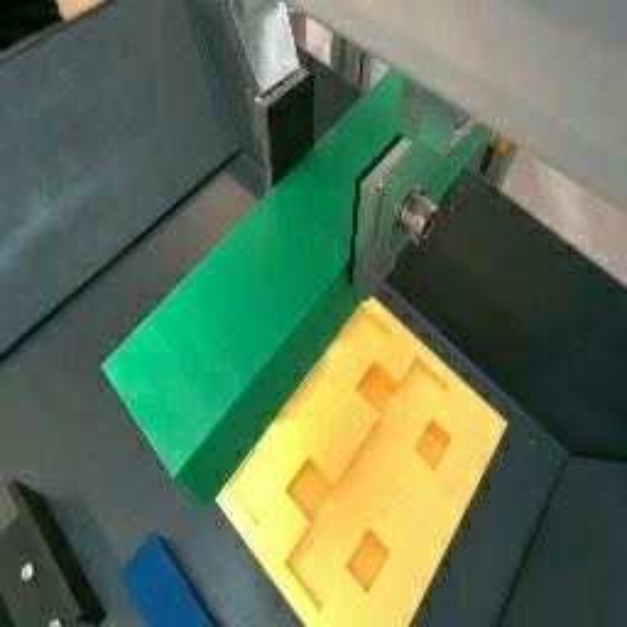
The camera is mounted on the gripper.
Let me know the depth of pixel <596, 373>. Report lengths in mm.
I'd estimate 355 mm.

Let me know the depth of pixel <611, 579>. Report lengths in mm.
I'd estimate 319 mm.

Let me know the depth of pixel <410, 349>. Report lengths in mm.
I'd estimate 407 mm.

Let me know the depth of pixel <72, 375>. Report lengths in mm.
I'd estimate 446 mm.

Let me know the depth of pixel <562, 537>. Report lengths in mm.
I'd estimate 363 mm.

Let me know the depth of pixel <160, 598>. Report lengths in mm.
I'd estimate 325 mm.

